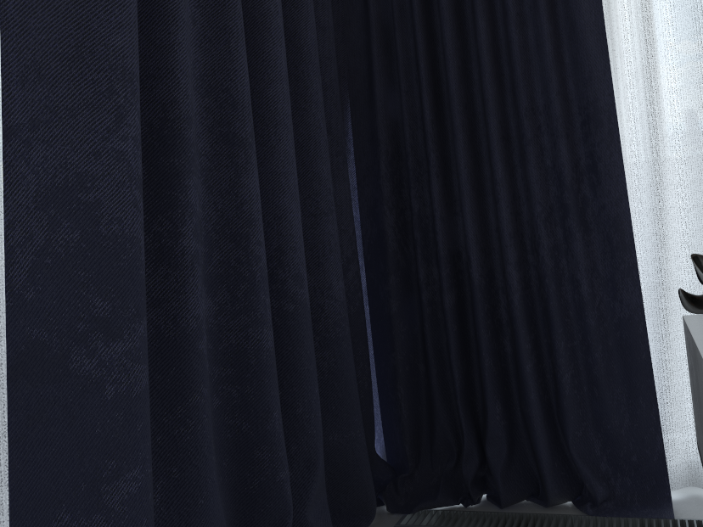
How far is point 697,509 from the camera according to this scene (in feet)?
5.69

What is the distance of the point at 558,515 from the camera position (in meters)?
1.78

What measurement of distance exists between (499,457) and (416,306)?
0.43m

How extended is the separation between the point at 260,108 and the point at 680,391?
1203 millimetres

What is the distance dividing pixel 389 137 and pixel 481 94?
264 millimetres

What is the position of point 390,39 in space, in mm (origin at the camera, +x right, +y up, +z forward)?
(104, 604, 1977)

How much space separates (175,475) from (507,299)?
0.97 m

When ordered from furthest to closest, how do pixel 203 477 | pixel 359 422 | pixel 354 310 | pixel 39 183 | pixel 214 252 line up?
1. pixel 354 310
2. pixel 359 422
3. pixel 214 252
4. pixel 203 477
5. pixel 39 183

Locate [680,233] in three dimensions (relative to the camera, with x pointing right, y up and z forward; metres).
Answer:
(0.81, 0.07, 1.82)

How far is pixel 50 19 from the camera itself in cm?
98

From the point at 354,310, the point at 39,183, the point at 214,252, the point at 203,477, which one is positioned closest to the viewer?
the point at 39,183

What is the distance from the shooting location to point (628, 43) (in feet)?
6.03

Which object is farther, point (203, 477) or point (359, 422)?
point (359, 422)

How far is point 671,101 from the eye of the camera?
5.94 feet

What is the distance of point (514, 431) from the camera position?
190cm

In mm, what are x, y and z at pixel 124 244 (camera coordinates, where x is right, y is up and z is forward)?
(-313, 27, 1044)

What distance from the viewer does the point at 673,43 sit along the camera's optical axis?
1.80 metres

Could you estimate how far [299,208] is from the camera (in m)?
1.52

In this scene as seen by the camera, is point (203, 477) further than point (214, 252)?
No

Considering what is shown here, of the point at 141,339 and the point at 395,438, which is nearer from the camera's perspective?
the point at 141,339

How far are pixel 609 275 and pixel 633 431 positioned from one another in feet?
1.20

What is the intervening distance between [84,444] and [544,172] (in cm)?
124

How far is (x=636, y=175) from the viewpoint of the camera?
6.05 ft
